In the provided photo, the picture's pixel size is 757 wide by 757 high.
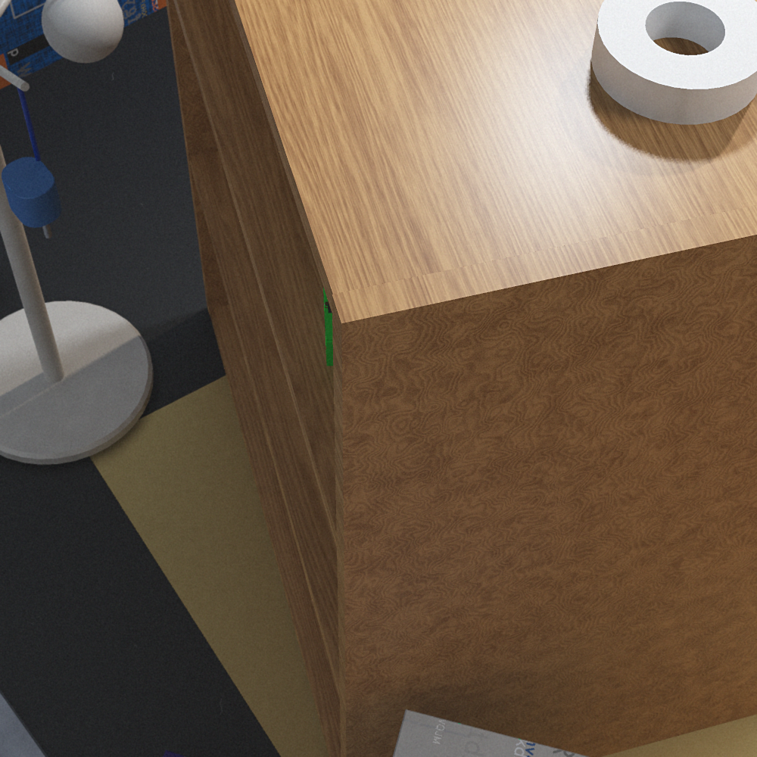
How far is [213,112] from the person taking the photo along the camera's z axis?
0.826 metres

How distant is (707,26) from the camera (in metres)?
0.591

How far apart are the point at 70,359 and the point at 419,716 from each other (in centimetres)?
50.7

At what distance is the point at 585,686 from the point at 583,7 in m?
0.435

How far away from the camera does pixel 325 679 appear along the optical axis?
101.2 cm

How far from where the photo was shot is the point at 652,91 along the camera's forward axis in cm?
56.4

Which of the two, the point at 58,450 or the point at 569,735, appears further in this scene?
the point at 58,450

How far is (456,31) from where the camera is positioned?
603mm

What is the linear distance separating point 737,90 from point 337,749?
22.83 inches

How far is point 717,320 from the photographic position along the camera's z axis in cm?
58.1

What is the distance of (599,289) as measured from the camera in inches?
21.29

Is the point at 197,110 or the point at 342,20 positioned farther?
the point at 197,110

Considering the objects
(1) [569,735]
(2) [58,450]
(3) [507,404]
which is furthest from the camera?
(2) [58,450]

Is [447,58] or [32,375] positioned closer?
[447,58]

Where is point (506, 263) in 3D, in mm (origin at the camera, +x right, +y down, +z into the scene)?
(47, -42, 530)

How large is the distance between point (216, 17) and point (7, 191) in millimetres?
164

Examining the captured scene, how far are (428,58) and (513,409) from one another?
0.148 meters

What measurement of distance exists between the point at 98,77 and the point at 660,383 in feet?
2.975

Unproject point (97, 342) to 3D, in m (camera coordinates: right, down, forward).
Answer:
(-0.229, -0.029, 1.178)

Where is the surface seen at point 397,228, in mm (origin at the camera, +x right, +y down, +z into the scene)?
(7, -56, 540)

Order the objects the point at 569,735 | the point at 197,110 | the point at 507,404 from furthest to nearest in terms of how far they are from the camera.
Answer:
the point at 197,110 > the point at 569,735 > the point at 507,404

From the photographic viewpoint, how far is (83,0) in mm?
990

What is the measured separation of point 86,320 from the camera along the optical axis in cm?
119.0
